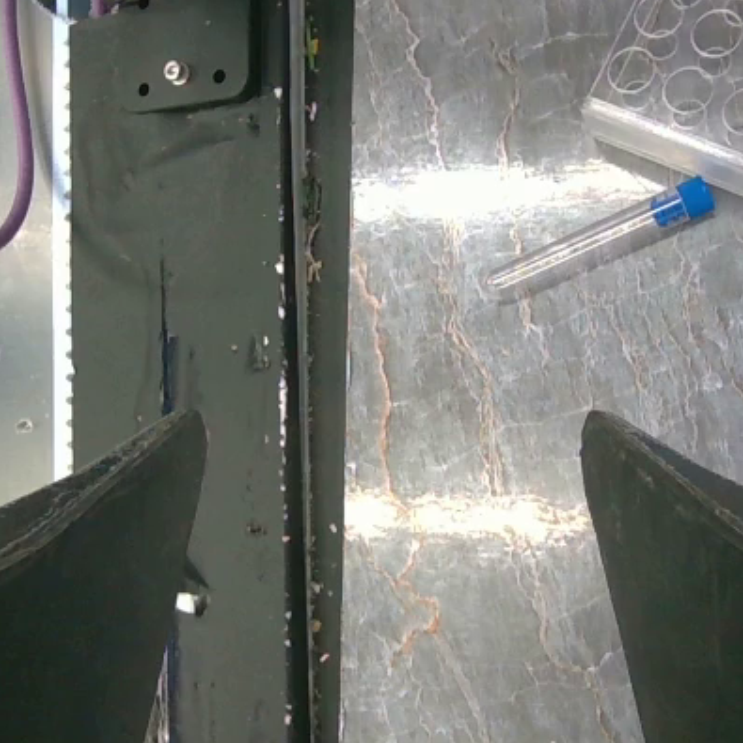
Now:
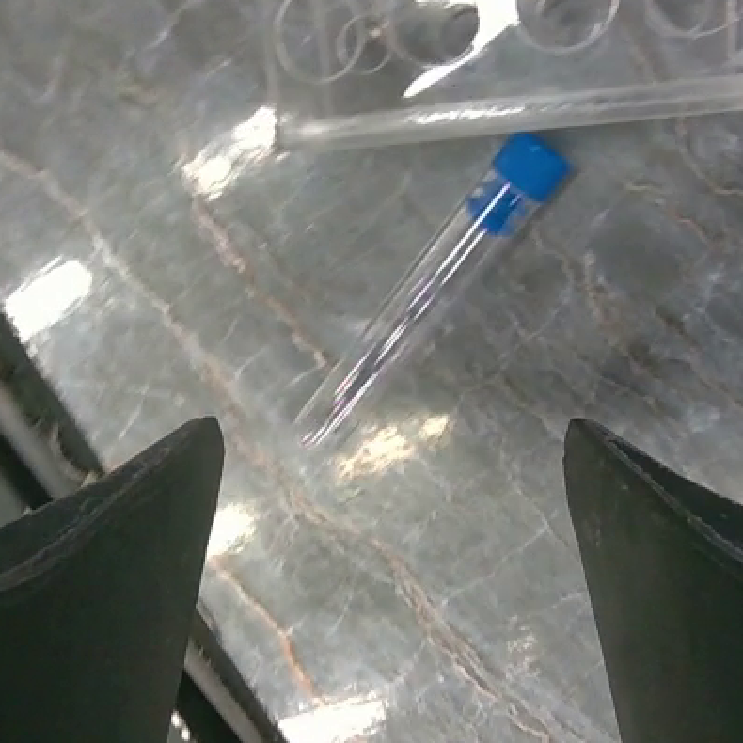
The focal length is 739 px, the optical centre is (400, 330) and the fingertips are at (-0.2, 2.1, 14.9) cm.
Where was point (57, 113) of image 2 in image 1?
[457, 53]
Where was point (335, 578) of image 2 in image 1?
[445, 383]
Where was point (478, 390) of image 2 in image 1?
[596, 309]
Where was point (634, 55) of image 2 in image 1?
out of view
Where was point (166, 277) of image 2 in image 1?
[459, 166]
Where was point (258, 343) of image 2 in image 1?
[488, 225]
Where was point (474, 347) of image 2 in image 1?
[608, 283]
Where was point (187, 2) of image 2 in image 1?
[562, 36]
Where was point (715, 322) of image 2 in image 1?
out of view
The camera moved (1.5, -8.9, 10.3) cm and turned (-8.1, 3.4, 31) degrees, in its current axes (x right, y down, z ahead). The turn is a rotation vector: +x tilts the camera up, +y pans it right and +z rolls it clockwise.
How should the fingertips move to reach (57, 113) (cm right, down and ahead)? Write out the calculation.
Match in image 1: (457, 53)
Lens distortion: small
Corrected for the turn = (457, 53) rotated by (8.1, -3.4, -31) degrees = (227, -47)
Parallax in x = 227 - 57 = 170 px
Pixels from centre = 227 - 400 = -173 px
Depth = (focal length × move right - pixels from centre × move ahead) / parallax = (739 × 1.5 - (-173) × 10.3) / 170 = (1108.5 - (-1781.9)) / 170 = 2890.4 / 170 = 17.0 cm
Right of the camera = (x - centre x) × depth / focal length = (57 - 400) × 17.0 / 739 = -7.9 cm
Down from the camera = (y - centre y) × depth / focal length = (113 - 330) × 17.0 / 739 = -5.0 cm
Offset = (right, down, depth) - fingertips = (-7.9, -5.0, 17.0) - (-0.2, 2.1, 14.9) = (-7.7, -7.1, 2.1) cm
Between the fingers? no
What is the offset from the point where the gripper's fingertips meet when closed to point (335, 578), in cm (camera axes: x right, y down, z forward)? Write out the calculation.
Match in image 1: (445, 383)
Lens distortion: small
Corrected for the turn = (445, 383) rotated by (8.1, -3.4, -31) degrees = (396, 264)
Parallax in y = 264 - 578 = -314 px
Pixels from centre = 264 - 330 = -66 px
Depth = (focal length × move down - pixels from centre × move ahead) / parallax = (739 × (-8.9) - (-66) × 10.3) / (-314) = (-6577.1 - (-679.8)) / (-314) = -5897.3 / (-314) = 18.8 cm
Right of the camera = (x - centre x) × depth / focal length = (335 - 400) × 18.8 / 739 = -1.7 cm
Down from the camera = (y - centre y) × depth / focal length = (578 - 330) × 18.8 / 739 = 6.3 cm
Offset = (right, down, depth) - fingertips = (-1.7, 6.3, 18.8) - (-0.2, 2.1, 14.9) = (-1.5, 4.2, 3.9) cm
Between the fingers? no
